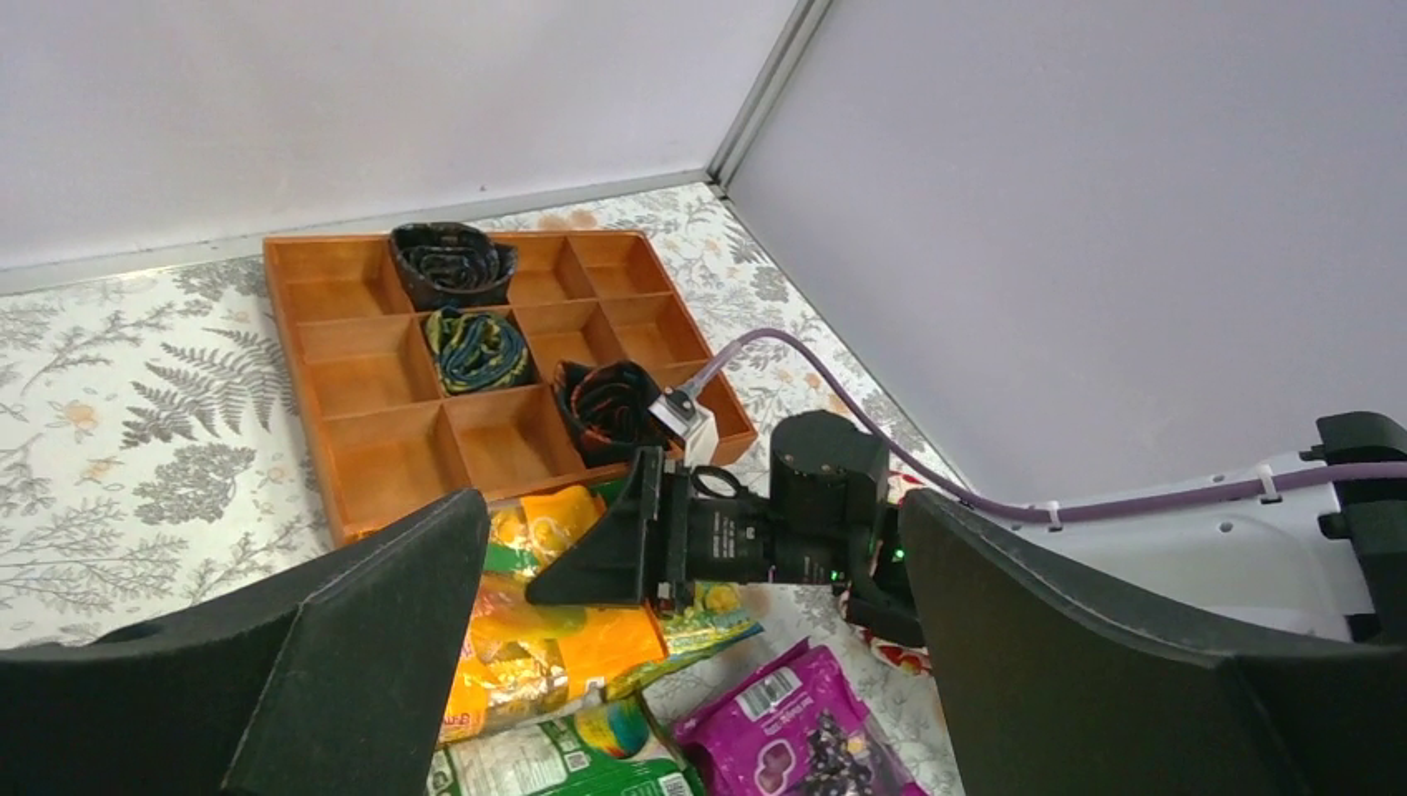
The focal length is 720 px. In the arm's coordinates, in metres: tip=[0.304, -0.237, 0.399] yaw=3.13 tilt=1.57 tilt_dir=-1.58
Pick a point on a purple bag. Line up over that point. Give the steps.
Purple bag: at (783, 738)
Where the gripper would land: below the image
Gap right in the image: about 0.211 m
Gap up in the image: about 0.054 m
Image right, in the arm's axes = (cos(yaw), sin(yaw)) = (cos(3.13), sin(3.13)) = (-1.000, 0.012)
Image up, in the arm's axes = (-sin(yaw), cos(yaw)) = (-0.012, -1.000)
Move = gap right * image right + gap up * image up = 0.211 * (-1.000, 0.012) + 0.054 * (-0.012, -1.000) = (-0.212, -0.051) m
New position = tip + move = (0.304, -0.237) + (-0.212, -0.051) = (0.092, -0.288) m
Distance to move = sqrt((-0.212)^2 + (-0.051)^2) = 0.218 m
Lined up before the move (within 0.02 m)? 0.218 >= 0.02, so no
